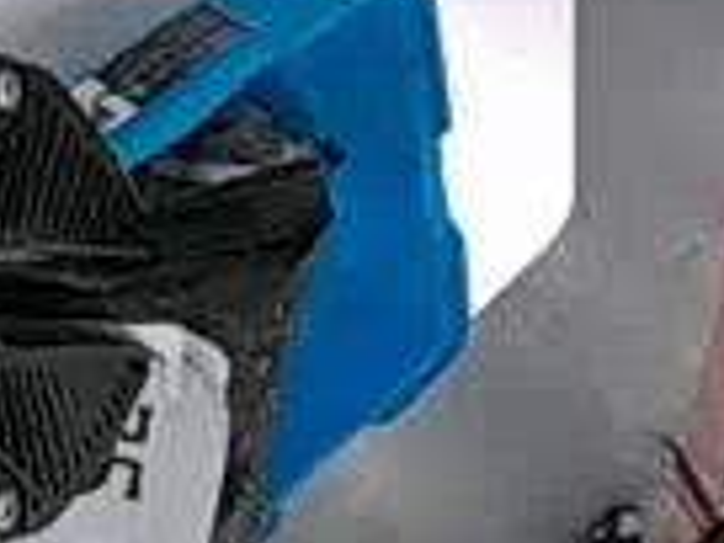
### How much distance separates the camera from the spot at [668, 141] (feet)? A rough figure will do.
10 feet

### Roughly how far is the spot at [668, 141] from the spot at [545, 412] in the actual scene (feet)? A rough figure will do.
3 feet

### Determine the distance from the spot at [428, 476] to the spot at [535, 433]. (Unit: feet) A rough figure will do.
2 feet

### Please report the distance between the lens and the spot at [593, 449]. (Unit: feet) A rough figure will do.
14 feet

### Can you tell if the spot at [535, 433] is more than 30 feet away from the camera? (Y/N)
N

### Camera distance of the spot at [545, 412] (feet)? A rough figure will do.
12 feet

